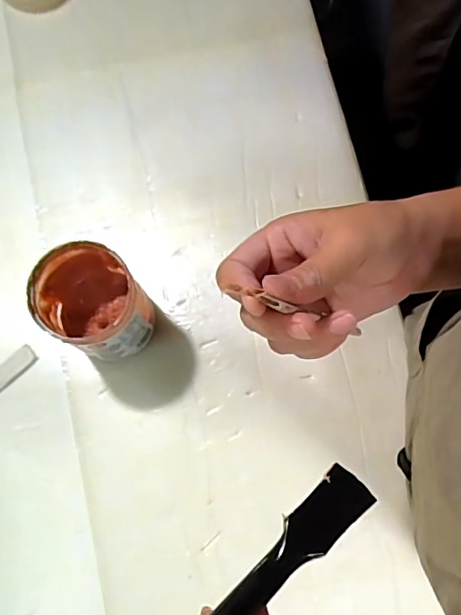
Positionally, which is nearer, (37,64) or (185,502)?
(185,502)

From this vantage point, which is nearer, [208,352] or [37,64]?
[208,352]

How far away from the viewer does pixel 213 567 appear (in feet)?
1.403

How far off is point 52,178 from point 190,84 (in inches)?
7.17

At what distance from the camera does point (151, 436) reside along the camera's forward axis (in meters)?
0.476

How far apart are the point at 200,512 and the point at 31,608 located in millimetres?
169

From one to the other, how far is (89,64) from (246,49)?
17.1 cm

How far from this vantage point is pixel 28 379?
0.510 m

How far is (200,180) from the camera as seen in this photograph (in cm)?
57.0

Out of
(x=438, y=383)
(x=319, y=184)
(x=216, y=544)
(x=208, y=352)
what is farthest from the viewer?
(x=319, y=184)

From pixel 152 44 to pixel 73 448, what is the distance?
1.425ft

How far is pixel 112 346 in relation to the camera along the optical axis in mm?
463

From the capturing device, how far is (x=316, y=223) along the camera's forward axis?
27.1 centimetres

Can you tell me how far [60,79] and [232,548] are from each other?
525mm

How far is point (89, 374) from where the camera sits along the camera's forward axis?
50.6 centimetres

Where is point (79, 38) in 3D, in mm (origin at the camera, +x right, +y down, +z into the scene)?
(-156, -280, 632)

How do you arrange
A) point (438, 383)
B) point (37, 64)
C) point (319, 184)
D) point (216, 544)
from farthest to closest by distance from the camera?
1. point (37, 64)
2. point (319, 184)
3. point (216, 544)
4. point (438, 383)

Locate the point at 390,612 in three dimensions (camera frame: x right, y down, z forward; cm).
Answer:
(13.3, 25.6, 37.5)

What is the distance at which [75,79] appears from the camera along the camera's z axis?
2.041ft

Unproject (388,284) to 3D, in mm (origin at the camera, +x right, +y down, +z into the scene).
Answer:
(90, -12, 283)

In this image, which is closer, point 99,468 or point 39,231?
point 99,468

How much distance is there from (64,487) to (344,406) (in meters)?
0.271

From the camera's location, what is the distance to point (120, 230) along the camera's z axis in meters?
0.570
